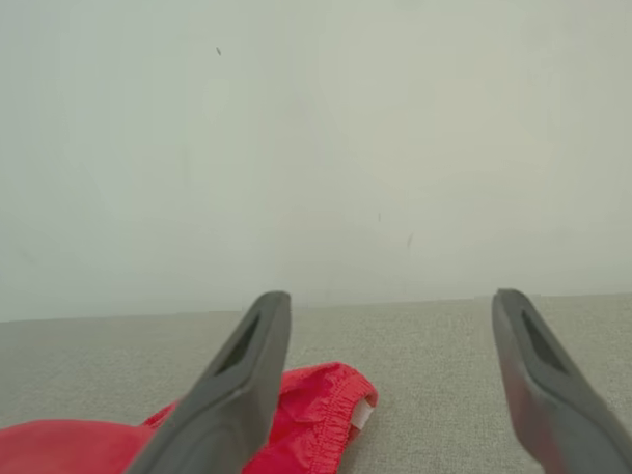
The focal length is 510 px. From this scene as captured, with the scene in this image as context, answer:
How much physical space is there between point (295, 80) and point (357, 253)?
212mm

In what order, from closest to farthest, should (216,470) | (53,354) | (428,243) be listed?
(216,470)
(53,354)
(428,243)

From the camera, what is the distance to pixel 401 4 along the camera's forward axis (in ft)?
1.651

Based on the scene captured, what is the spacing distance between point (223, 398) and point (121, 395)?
0.352 m

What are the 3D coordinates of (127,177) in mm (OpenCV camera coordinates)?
(-231, -74, 689)

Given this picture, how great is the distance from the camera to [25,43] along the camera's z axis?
65.6 centimetres

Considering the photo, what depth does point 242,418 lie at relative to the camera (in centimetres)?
8.5

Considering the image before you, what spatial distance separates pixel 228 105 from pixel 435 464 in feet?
1.507

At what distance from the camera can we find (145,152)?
66.4 cm

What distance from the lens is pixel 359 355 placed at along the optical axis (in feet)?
1.272

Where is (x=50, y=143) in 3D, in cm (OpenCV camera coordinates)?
(-32.8, -11.7, 70.4)

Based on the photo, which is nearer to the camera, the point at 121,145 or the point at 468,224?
the point at 468,224

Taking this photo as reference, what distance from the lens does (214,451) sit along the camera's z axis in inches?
3.00

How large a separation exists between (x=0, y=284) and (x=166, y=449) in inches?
34.87

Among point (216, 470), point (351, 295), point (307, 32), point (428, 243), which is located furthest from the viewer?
point (351, 295)

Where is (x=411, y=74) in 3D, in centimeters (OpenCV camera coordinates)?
(9.9, -16.9, 52.5)

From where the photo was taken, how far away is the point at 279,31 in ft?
1.813

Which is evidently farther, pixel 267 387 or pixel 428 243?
pixel 428 243

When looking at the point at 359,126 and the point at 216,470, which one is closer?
the point at 216,470

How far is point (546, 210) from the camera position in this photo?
1.753 ft

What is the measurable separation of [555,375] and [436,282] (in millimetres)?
545

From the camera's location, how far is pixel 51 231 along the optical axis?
0.764 m

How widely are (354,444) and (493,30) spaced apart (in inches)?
15.90
